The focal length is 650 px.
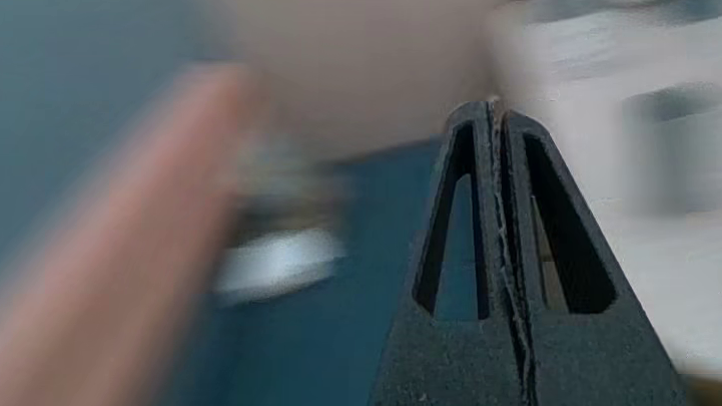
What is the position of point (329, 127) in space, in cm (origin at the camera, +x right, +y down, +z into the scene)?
(-7.5, -19.9, 174.2)

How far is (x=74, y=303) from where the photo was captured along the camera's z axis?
2.651 feet

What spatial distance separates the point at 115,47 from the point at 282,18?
0.557 metres

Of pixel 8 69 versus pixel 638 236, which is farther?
pixel 8 69

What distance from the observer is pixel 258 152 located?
135.9cm

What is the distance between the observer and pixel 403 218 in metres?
1.383

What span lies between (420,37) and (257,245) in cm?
64.2

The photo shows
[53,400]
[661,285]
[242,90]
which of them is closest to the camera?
[661,285]

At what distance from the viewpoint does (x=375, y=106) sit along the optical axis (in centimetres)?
170.5

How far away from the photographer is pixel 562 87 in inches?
39.13

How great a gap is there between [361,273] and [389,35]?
646mm

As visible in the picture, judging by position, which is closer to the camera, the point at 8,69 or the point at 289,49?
the point at 8,69

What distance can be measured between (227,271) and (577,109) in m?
0.709

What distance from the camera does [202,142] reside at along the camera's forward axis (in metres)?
1.191

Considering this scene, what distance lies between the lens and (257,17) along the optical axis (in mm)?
1593

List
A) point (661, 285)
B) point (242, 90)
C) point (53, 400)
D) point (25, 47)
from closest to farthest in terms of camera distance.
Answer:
point (661, 285), point (53, 400), point (25, 47), point (242, 90)

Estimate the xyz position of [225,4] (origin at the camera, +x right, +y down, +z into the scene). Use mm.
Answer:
(-317, -474, 1580)

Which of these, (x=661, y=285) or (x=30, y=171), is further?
(x=30, y=171)

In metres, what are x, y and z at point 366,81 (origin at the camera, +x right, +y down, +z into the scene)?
(0.018, -0.310, 1.671)

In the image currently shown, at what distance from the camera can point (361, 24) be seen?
5.220 feet

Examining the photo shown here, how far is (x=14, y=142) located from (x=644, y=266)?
29.64 inches

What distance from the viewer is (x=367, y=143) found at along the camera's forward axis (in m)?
1.762

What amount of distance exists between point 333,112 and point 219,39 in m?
0.367
